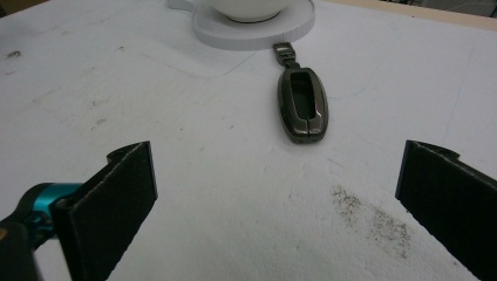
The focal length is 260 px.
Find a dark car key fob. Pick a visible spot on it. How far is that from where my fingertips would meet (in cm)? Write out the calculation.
Where the fingertips would meet: pixel (268, 159), depth ≈ 11.2 cm
Dark car key fob: pixel (303, 101), depth ≈ 21.2 cm
Ahead = object depth - fingertip depth = 21.2 - 11.2 = 10.0 cm
Right of the fingertips ≈ 3.7 cm
Down from the fingertips ≈ -4.1 cm
Total distance = √(ahead² + right² + down²) = √(10.0² + 3.7² + (-4.1)²) = 11.4 cm
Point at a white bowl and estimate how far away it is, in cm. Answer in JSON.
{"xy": [242, 13], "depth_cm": 29.6}
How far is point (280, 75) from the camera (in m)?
0.240
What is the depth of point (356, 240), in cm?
14.8
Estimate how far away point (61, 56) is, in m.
0.331
